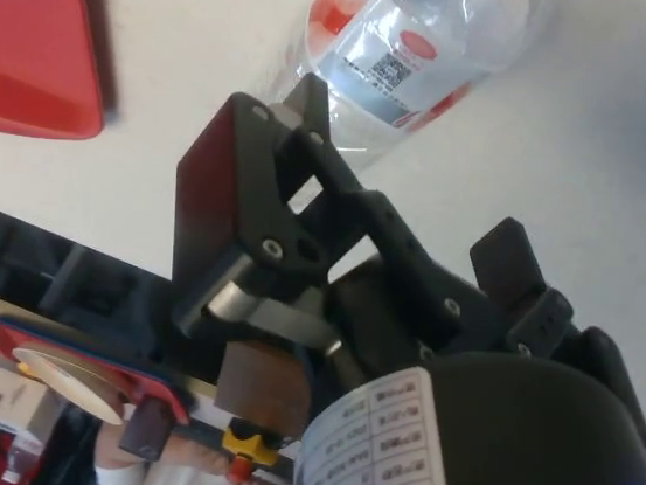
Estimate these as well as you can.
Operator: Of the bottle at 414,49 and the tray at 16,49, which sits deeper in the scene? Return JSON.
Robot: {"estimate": "tray"}
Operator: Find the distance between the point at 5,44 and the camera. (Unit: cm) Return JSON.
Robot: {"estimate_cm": 42.3}
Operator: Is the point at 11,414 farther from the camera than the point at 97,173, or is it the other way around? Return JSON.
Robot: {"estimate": "point at 11,414"}
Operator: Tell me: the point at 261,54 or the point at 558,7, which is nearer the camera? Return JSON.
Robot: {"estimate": "point at 558,7"}
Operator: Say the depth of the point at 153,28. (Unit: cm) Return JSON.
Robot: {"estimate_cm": 36.8}
